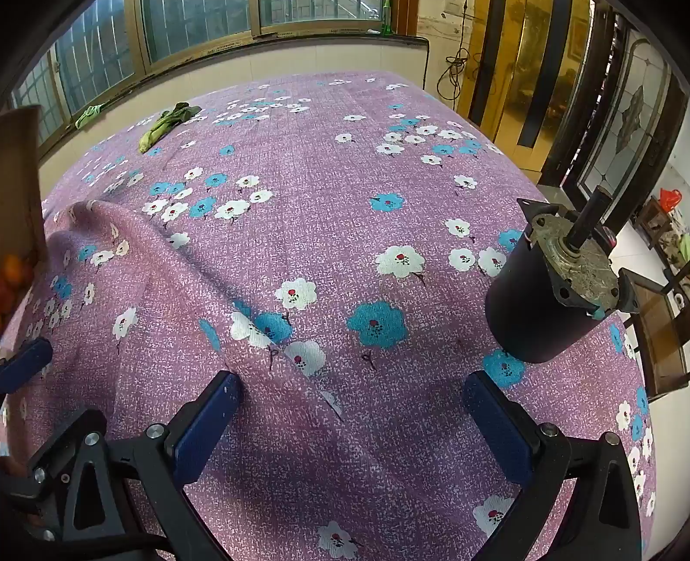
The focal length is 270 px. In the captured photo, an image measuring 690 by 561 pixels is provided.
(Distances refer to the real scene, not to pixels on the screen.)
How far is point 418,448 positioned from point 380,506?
2.9 centimetres

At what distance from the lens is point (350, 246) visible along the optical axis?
0.505 feet

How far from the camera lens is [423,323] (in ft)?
0.406

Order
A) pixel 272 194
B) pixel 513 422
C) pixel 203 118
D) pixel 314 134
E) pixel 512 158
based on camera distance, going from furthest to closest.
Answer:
pixel 512 158, pixel 203 118, pixel 314 134, pixel 272 194, pixel 513 422

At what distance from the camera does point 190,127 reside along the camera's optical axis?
325 mm

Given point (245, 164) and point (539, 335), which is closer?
point (539, 335)

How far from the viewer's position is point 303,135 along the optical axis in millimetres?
252

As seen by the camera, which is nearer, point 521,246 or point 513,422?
point 513,422

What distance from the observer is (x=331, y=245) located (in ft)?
0.507

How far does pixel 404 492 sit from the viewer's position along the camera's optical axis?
78 mm

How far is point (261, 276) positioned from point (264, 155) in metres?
0.149

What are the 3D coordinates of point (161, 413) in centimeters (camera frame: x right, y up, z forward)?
(-8.9, -6.1, 9.4)

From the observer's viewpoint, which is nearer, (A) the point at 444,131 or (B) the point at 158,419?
(B) the point at 158,419

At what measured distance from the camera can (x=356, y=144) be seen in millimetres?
234

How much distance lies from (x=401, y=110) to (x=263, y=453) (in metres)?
0.380

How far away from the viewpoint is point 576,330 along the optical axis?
7.7 cm

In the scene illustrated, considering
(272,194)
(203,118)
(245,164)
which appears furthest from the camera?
(203,118)

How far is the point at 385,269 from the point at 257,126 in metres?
0.266

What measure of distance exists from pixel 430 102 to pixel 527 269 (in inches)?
14.67

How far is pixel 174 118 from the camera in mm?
332

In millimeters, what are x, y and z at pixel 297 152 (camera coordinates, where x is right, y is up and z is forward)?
(-44, 120, 227)

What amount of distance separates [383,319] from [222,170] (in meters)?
0.203

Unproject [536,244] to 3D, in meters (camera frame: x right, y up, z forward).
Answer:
(0.072, 0.015, 0.081)
